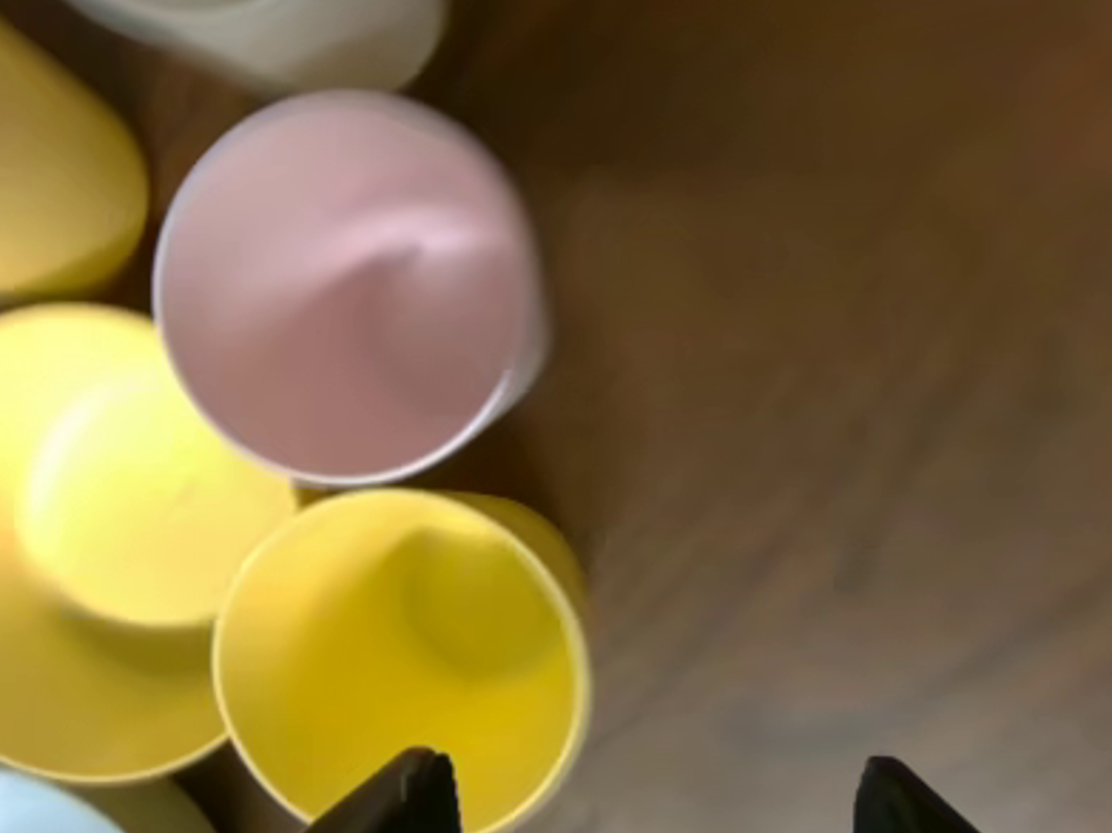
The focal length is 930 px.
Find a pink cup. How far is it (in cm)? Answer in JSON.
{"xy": [345, 271], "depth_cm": 24.3}
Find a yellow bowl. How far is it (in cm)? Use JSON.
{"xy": [66, 513], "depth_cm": 27.5}
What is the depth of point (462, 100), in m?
0.259
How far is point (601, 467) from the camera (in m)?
0.264
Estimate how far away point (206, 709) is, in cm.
25.3
